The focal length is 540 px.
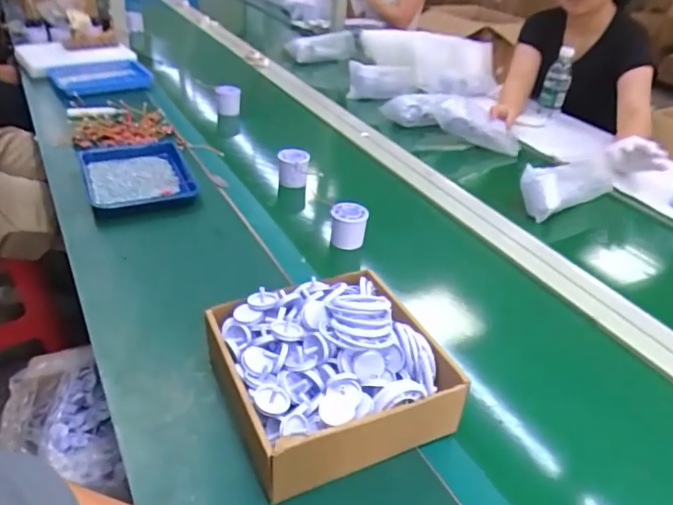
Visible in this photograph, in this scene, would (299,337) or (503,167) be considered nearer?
(299,337)

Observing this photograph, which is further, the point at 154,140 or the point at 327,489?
the point at 154,140

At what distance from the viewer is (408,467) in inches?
19.70

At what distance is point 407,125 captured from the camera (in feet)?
4.032

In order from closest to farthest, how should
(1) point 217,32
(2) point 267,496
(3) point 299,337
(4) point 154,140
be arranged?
(2) point 267,496 < (3) point 299,337 < (4) point 154,140 < (1) point 217,32

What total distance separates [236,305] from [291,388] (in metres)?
0.116

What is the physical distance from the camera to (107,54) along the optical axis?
51.07 inches

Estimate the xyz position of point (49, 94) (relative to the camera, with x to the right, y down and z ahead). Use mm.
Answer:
(-615, -338, 1159)

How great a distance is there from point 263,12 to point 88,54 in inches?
37.62

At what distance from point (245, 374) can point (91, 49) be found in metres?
1.140

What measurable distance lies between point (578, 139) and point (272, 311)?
1087mm

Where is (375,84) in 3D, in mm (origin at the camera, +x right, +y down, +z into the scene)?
(96, -420, 1349)

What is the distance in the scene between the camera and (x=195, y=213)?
83.3cm

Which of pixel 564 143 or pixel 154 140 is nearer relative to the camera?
pixel 154 140

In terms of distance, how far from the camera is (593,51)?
1.250 meters

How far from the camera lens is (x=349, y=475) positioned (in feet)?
1.606

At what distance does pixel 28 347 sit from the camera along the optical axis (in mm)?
1333

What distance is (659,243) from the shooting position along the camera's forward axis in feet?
3.309

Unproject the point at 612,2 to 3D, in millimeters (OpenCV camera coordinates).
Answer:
(616, -559, 1209)

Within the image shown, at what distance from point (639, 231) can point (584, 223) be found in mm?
111

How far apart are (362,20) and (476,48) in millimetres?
644

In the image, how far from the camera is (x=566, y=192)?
3.204 ft

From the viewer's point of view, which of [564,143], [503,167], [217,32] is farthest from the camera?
[217,32]
